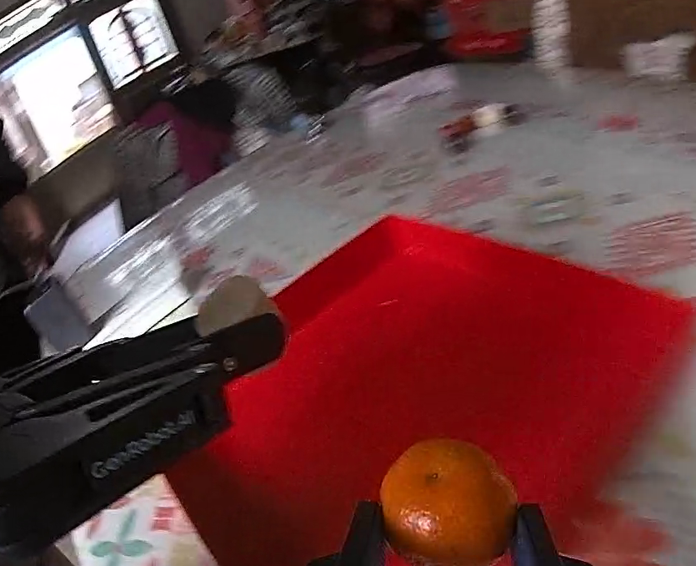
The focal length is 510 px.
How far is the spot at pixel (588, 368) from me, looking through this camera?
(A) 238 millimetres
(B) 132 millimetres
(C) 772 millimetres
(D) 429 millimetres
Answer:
A
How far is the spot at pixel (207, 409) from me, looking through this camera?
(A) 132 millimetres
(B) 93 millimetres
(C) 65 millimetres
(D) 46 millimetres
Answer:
A
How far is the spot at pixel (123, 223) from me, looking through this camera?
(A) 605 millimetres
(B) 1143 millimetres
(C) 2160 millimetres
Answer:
B
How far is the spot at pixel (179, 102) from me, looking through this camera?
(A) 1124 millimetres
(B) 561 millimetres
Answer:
A
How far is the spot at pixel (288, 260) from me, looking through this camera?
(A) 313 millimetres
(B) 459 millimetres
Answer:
B
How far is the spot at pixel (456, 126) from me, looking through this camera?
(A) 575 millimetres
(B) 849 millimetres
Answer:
A
